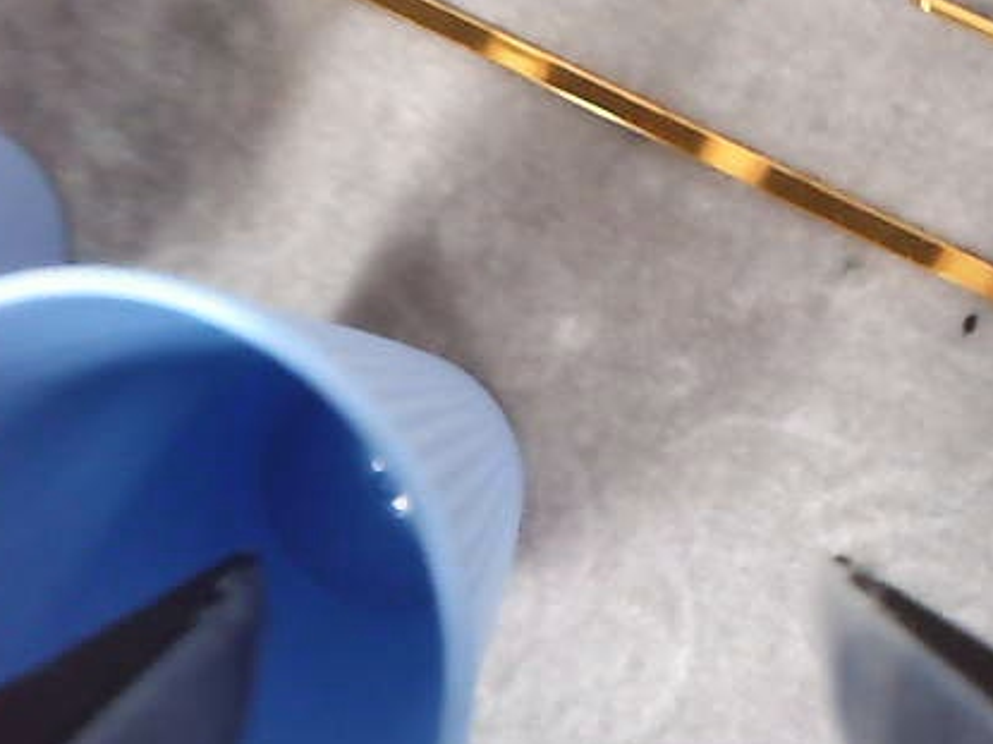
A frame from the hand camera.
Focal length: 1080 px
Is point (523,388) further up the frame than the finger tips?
Yes.
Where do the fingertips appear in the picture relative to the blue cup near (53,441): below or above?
Below.
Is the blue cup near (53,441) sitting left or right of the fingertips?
Left.
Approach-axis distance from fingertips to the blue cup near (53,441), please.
About 0.021 meters.
